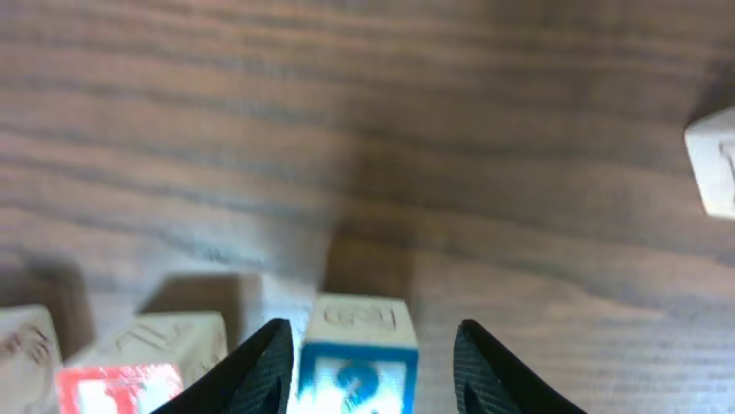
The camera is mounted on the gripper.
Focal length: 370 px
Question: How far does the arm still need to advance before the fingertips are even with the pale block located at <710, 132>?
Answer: 1.4 inches

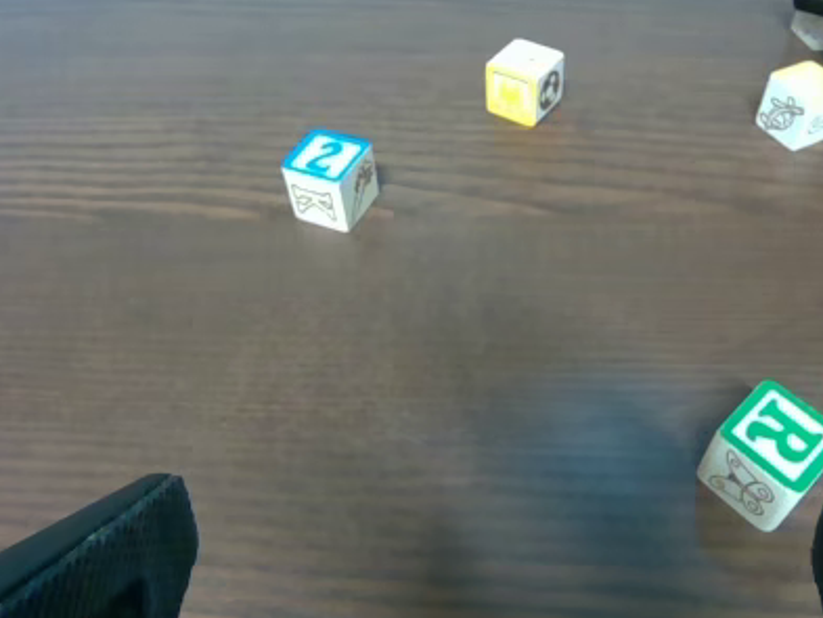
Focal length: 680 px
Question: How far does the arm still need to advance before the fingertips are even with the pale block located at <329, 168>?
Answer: 8.1 inches

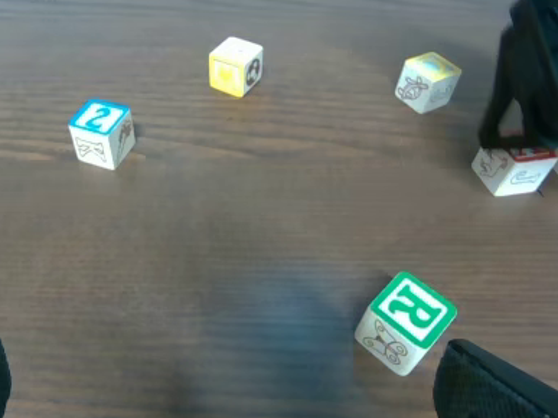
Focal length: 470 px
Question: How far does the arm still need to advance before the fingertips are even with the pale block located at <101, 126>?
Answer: 8.1 inches

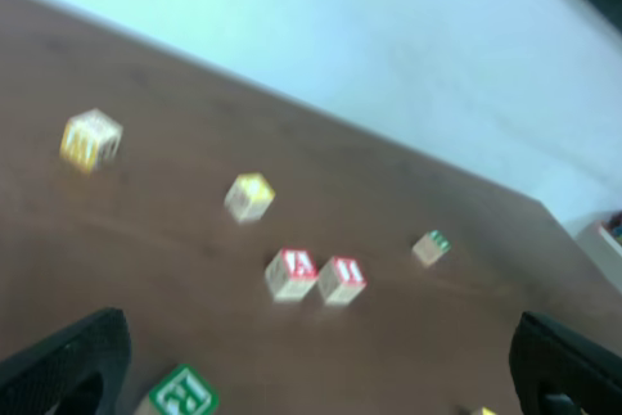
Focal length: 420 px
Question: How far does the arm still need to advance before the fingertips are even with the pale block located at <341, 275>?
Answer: 8.9 inches

